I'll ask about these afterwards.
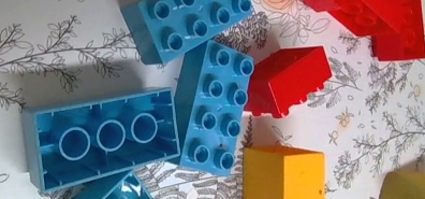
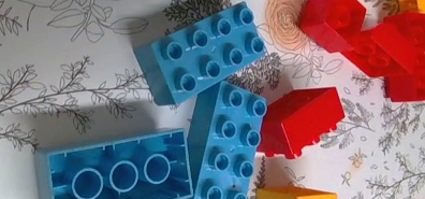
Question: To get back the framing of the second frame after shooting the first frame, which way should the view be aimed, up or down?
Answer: up

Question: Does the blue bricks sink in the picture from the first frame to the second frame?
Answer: yes

